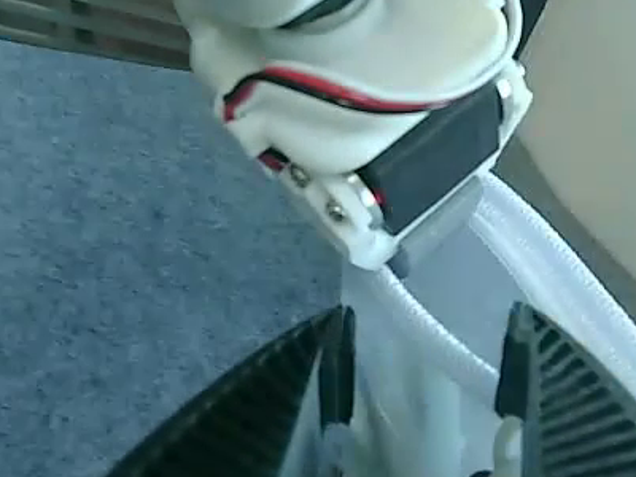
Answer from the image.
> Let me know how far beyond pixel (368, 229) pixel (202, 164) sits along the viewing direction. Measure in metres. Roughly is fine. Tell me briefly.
The gap is 0.39 metres.
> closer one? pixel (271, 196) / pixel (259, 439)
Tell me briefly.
Pixel (259, 439) is the nearer one.
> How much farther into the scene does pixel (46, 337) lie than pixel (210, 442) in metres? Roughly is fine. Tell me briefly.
Pixel (46, 337) sits 0.26 metres further back.
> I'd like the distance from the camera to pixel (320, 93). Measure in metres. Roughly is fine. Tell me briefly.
About 0.12 metres from the camera.
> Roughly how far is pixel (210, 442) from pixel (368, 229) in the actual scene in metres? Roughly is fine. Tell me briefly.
Close to 0.05 metres.
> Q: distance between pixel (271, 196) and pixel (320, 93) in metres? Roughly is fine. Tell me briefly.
My estimate is 0.40 metres.
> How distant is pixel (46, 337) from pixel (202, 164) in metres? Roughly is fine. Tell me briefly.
My estimate is 0.20 metres.
